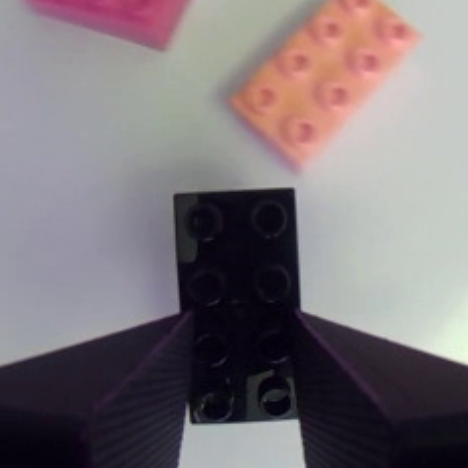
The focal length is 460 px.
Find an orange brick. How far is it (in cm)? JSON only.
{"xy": [313, 83], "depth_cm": 14.2}
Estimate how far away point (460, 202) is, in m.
0.157
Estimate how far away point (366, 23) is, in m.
0.143
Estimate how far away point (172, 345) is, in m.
0.092
